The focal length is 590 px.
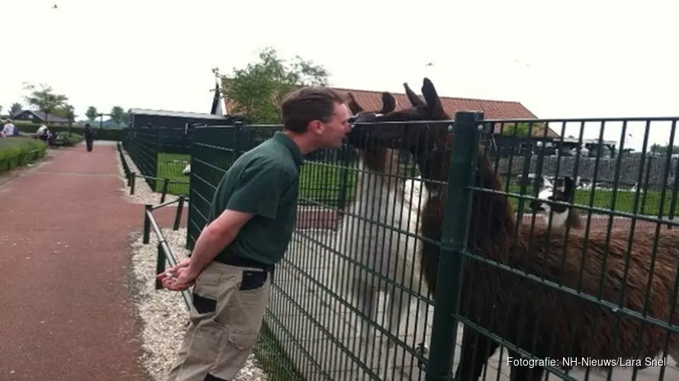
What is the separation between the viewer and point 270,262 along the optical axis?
290 cm

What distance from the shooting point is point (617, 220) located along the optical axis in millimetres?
2842

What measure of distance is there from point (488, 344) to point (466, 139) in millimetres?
893

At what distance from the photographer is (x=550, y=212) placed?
231cm

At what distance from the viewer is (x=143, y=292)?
7.43 metres

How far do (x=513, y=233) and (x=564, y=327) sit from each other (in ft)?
1.69

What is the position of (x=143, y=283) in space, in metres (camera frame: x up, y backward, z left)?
(-1.24, -7.83, 2.60)

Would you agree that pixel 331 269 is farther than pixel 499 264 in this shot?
Yes

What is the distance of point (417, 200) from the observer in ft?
11.3

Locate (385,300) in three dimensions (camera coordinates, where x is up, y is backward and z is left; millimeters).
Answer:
(-663, -3545, -278)

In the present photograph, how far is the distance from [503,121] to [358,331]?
6.00ft

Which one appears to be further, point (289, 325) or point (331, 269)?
point (289, 325)

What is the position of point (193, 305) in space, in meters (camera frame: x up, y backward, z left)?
(-0.59, -3.04, 0.75)

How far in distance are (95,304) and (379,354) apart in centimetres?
463

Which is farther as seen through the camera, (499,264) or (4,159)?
(4,159)

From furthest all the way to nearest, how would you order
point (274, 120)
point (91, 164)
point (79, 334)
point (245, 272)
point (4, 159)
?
1. point (274, 120)
2. point (91, 164)
3. point (4, 159)
4. point (79, 334)
5. point (245, 272)

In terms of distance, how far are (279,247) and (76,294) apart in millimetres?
5240

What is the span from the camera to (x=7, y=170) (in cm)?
2170

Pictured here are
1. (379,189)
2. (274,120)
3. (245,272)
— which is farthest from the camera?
(274,120)

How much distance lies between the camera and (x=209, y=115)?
4794 centimetres

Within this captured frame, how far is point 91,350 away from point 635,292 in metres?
4.66

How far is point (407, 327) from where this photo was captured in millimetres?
3377

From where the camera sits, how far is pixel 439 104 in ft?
11.8
